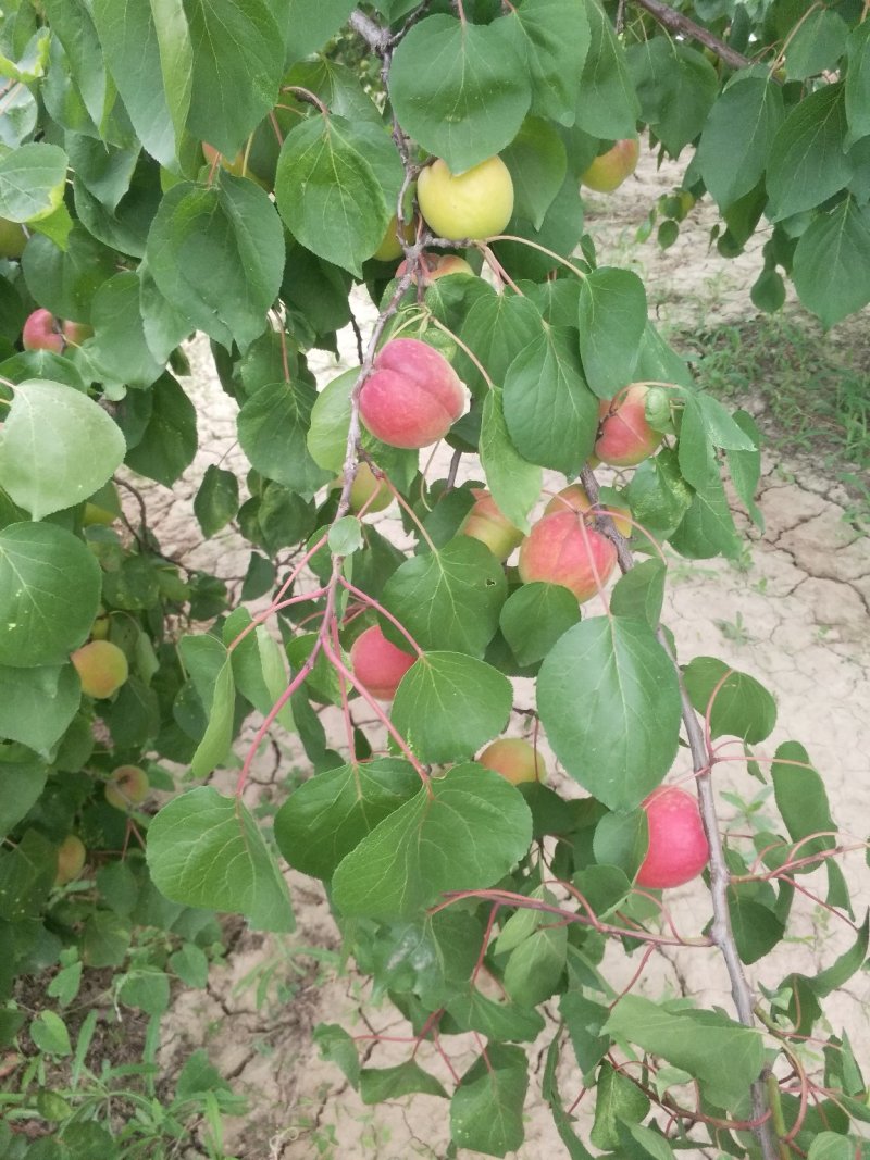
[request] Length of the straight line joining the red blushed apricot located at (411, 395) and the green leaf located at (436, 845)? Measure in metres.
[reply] 0.186 m
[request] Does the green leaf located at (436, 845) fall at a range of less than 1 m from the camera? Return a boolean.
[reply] true
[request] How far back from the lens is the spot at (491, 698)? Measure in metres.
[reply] The camera is 0.471 m from the spot at (491, 698).
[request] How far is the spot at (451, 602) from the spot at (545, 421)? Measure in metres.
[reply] approx 0.089 m
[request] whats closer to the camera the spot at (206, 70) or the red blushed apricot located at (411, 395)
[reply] The spot at (206, 70) is nearer.
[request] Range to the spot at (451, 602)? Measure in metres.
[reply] I'd say 0.524 m.
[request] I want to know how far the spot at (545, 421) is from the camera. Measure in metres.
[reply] Around 0.503 m.
